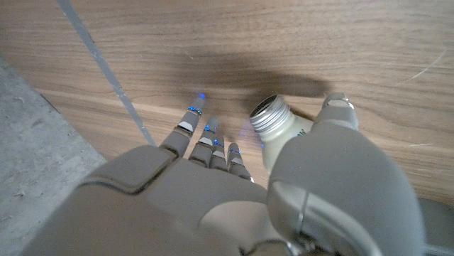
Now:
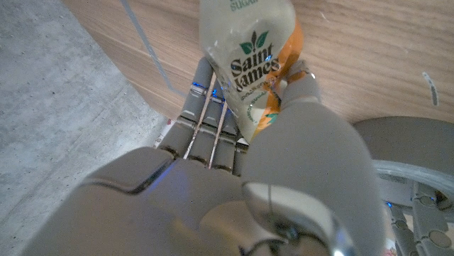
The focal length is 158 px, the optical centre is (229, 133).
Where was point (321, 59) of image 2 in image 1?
hidden
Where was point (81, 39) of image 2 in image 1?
[95, 163]
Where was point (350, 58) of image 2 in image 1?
hidden
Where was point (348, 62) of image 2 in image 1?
hidden
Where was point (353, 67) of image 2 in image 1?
hidden
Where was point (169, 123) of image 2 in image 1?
hidden
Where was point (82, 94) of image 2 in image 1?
hidden
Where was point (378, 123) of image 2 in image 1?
hidden
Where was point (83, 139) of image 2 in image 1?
out of view
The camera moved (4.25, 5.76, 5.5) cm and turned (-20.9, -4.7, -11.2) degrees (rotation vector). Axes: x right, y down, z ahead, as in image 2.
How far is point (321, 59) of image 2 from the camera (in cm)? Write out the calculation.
In image 1: hidden, so can't triangulate
Depth ≈ 15.4 cm
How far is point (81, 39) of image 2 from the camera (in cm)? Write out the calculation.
In image 1: (95, 163)
Lens distortion: small, but non-square pixels can throw off triangulation
Depth ≈ 37.8 cm
